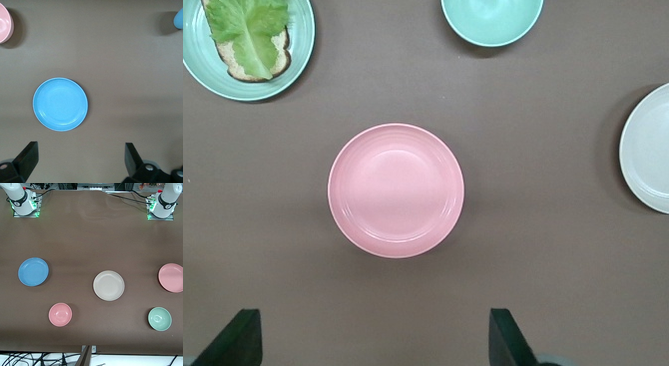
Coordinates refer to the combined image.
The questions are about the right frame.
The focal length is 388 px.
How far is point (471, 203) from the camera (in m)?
0.59
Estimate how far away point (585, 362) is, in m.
0.61
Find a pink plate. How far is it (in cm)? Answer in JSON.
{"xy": [395, 188], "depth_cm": 58.2}
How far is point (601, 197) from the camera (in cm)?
58.2
